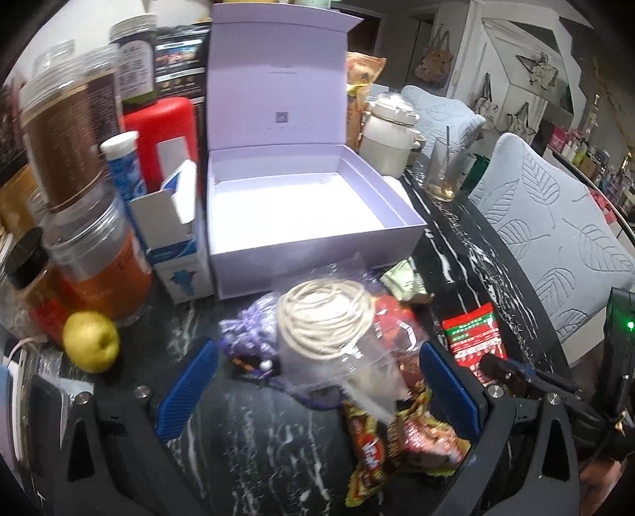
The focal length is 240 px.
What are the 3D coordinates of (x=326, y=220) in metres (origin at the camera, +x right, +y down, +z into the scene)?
(0.013, -0.061, 0.310)

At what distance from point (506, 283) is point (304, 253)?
0.317m

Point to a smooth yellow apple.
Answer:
[91, 341]

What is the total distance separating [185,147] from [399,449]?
31.2cm

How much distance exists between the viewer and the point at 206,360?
9.3cm

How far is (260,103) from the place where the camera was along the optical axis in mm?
292

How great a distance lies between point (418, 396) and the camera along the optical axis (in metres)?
0.141

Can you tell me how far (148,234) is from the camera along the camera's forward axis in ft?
0.465

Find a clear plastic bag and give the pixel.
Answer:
[357, 357]

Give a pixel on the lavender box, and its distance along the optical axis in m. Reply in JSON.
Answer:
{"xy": [302, 206], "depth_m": 0.324}

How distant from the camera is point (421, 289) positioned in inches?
9.02

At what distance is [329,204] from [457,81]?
194.8 cm

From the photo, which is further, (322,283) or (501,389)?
(322,283)

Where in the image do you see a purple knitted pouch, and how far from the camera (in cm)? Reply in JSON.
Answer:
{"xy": [254, 330], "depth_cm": 16.7}

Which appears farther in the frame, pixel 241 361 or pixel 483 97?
pixel 483 97

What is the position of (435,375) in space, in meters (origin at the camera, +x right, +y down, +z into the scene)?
(0.051, 0.046, 0.088)

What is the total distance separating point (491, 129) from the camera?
1507 millimetres

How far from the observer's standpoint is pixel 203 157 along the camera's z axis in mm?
319

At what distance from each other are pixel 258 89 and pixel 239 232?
221 mm

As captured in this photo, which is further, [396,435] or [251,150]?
[251,150]

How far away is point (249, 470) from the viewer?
12.4 centimetres
